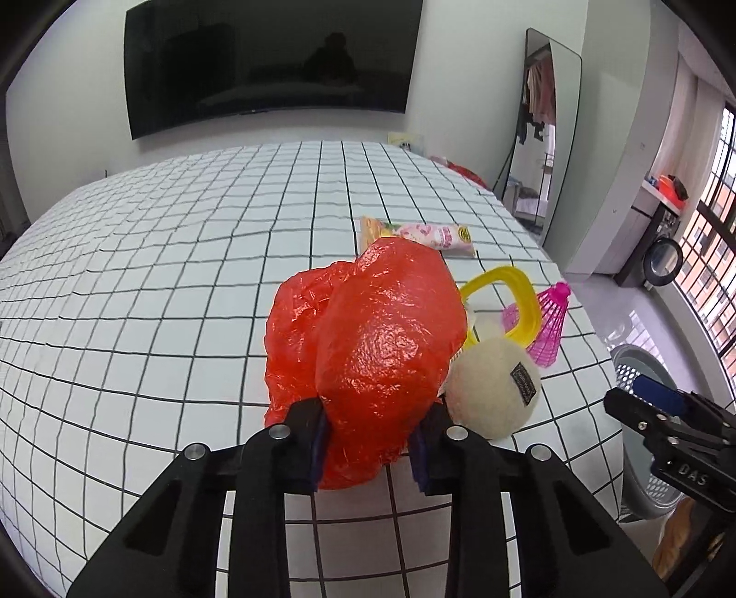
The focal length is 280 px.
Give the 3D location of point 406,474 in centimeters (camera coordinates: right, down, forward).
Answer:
(2.3, 10.2, 15.1)

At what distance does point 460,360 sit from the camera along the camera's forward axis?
16.2 cm

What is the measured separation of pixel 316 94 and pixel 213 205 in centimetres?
102.1

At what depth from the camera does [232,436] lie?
153mm

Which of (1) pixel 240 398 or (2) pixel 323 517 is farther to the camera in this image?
(1) pixel 240 398

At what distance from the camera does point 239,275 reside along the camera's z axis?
0.819 ft

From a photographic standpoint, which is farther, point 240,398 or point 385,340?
point 240,398

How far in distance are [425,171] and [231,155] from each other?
0.410 meters

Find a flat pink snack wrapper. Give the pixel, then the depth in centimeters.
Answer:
[428, 235], 27.9 centimeters

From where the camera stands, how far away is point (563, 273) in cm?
147.4

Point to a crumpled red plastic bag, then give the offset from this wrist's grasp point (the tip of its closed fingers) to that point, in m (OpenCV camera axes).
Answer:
(368, 341), offset (0.000, -0.025, -0.044)

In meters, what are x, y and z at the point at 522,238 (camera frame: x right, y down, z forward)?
(0.223, -0.102, 0.359)

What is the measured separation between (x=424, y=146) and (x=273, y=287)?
1.347 metres

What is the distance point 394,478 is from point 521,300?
0.512 feet

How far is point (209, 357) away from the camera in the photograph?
0.618 feet

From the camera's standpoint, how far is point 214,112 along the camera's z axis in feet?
3.040

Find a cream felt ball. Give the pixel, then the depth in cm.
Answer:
(492,391), 14.4 cm

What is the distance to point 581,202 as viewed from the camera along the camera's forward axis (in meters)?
1.205

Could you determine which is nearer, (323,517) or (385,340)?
(385,340)

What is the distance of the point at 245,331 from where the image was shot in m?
0.209

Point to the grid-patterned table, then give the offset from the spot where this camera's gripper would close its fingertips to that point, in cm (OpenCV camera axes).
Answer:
(161, 276), offset (-21.8, -6.8, 10.8)
